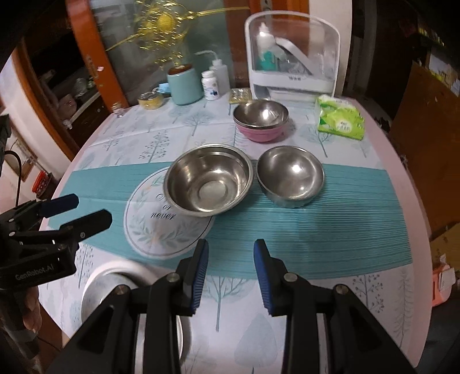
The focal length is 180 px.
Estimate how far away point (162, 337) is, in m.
0.043
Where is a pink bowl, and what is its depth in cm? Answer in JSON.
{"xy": [260, 119], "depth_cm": 37.3}
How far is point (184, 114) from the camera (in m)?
0.500
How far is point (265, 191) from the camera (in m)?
0.257
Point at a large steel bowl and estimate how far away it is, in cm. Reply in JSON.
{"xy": [208, 181], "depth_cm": 33.5}
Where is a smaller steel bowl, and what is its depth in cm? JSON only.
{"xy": [290, 175], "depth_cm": 28.4}
